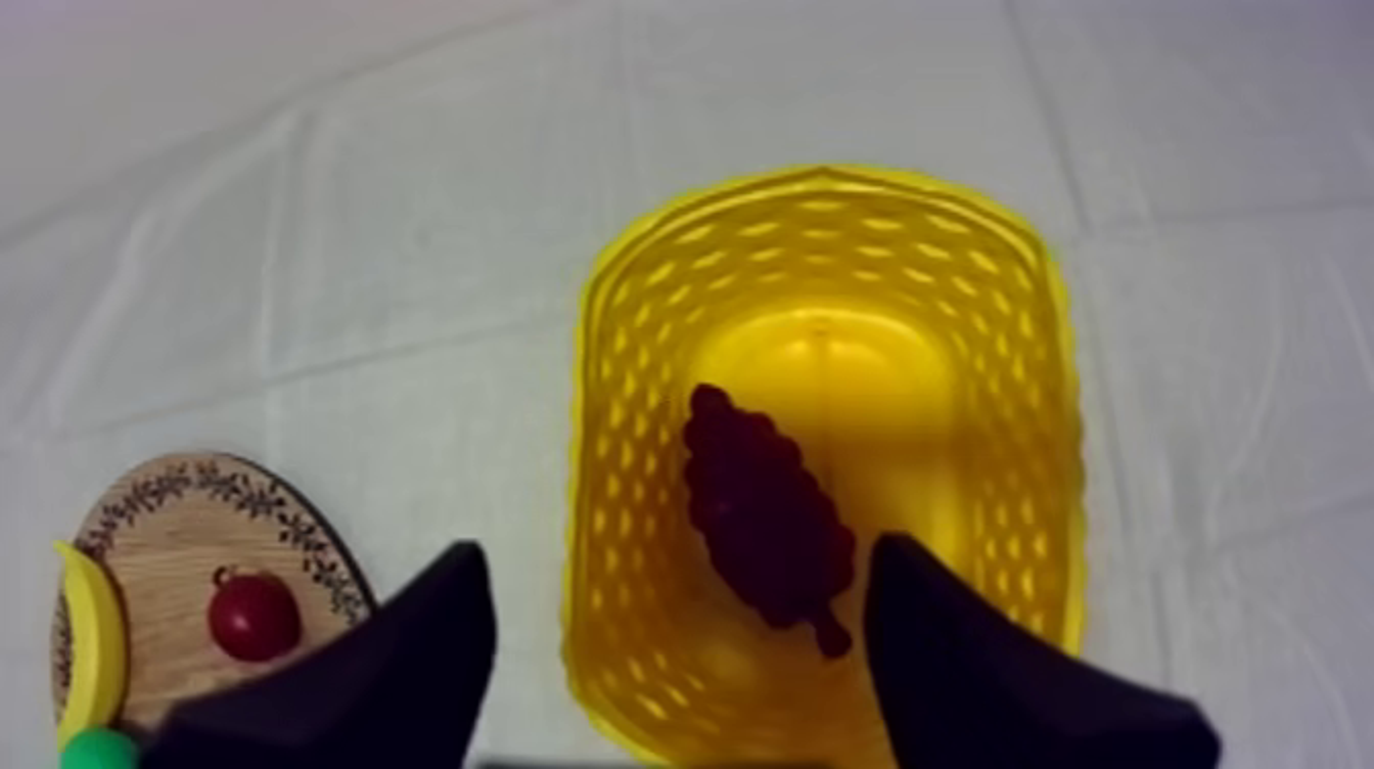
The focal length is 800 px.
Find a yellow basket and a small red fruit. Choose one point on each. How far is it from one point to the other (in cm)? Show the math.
Yellow basket: pixel (841, 289), depth: about 37.0 cm
Small red fruit: pixel (254, 614), depth: about 34.5 cm
Difference in the image plane: about 33.5 cm
Depth difference = 37.0 - 34.5 = 2.5 cm
Total distance = sqrt(difference in the image plane^2 + depth difference^2) = sqrt(33.5^2 + 2.5^2) = 33.6 cm
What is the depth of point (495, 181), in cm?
42.5
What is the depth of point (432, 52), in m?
0.45
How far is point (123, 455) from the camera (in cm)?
42.3
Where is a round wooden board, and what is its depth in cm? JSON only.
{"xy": [197, 516], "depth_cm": 39.8}
